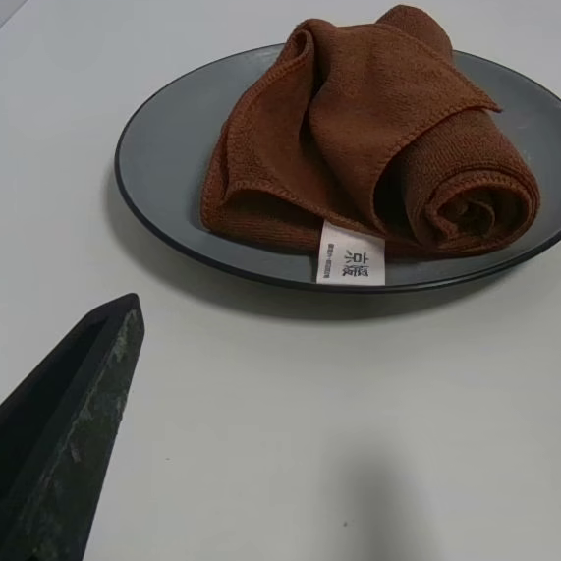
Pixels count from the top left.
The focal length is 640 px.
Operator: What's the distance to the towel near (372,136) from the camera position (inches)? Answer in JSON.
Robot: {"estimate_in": 10.3}
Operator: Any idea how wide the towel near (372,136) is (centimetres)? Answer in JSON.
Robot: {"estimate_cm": 12.3}
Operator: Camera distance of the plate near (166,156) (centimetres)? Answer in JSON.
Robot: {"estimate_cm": 30.7}
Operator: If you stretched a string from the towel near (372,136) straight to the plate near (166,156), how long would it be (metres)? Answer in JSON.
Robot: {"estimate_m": 0.106}
